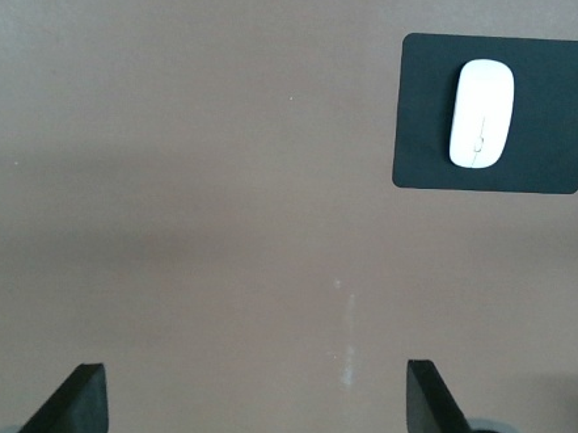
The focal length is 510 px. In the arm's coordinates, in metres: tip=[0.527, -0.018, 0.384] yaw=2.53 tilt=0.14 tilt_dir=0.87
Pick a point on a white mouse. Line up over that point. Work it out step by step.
White mouse: pixel (484, 108)
Spot straight below the gripper: (285, 155)
Gap right in the image: about 0.204 m
Gap up in the image: about 0.048 m
Image right, in the arm's axes = (cos(yaw), sin(yaw)) = (cos(2.53), sin(2.53)) = (-0.819, 0.574)
Image up, in the arm's axes = (-sin(yaw), cos(yaw)) = (-0.574, -0.819)
Move = gap right * image right + gap up * image up = 0.204 * (-0.819, 0.574) + 0.048 * (-0.574, -0.819) = (-0.195, 0.078) m
Target = tip + move = (0.527, -0.018) + (-0.195, 0.078) = (0.332, 0.060) m
Distance to move = sqrt((-0.195)^2 + 0.078^2) = 0.210 m
Lined up already (within 0.02 m)? 0.210 >= 0.02, so no
